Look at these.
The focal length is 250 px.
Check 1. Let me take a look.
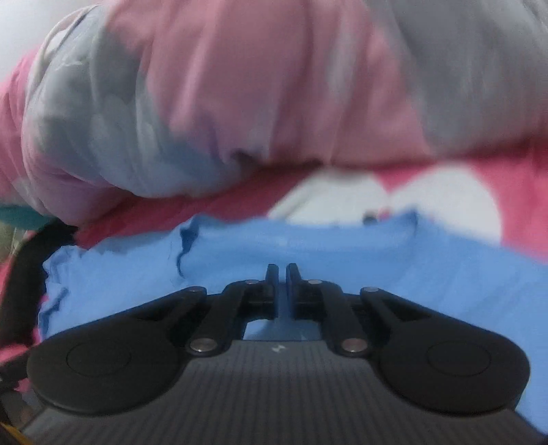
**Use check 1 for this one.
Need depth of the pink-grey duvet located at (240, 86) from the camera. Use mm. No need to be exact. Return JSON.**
{"result_mm": 151}

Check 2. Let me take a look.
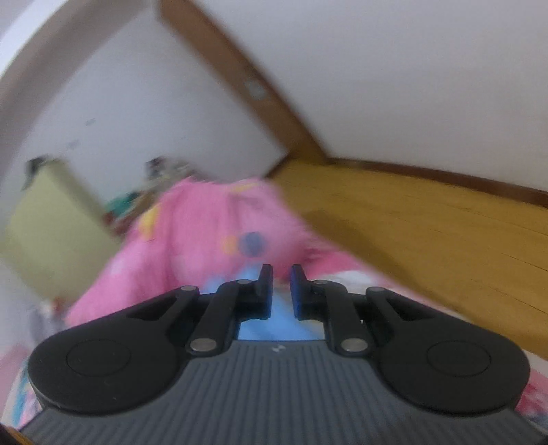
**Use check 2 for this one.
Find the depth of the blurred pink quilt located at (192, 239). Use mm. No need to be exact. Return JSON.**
{"result_mm": 452}

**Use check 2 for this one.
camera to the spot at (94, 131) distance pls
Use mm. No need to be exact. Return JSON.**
{"result_mm": 1895}

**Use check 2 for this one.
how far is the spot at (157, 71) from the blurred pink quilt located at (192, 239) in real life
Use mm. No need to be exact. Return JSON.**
{"result_mm": 2303}

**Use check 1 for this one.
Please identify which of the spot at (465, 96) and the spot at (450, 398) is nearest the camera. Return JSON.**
{"result": "spot at (450, 398)"}

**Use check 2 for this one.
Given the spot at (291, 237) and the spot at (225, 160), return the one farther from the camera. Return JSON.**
{"result": "spot at (225, 160)"}

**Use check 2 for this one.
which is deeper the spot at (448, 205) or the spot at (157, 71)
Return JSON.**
{"result": "spot at (157, 71)"}

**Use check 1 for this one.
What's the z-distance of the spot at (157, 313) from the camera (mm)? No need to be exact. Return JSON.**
{"result_mm": 69}

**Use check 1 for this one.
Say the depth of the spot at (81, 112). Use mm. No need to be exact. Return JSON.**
{"result_mm": 149}

